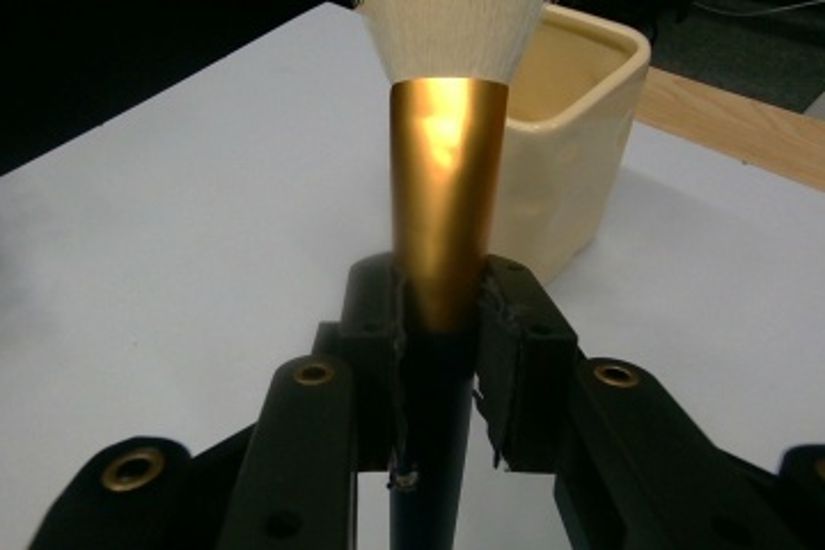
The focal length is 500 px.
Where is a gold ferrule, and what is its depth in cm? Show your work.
Pixel: (445, 108)
Endpoints: (449, 79), (449, 331)
Size in the image = 331 − 79 = 252 px
Actual size ≈ 4.4 cm
Depth = focal length × actual size / size in the image = 500 × 4.4 / 252 = 8.7 cm
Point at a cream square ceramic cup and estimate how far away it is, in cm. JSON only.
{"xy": [551, 205], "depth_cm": 20.1}
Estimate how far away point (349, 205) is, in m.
0.318
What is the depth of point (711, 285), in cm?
24.9
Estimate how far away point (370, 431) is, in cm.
7.8
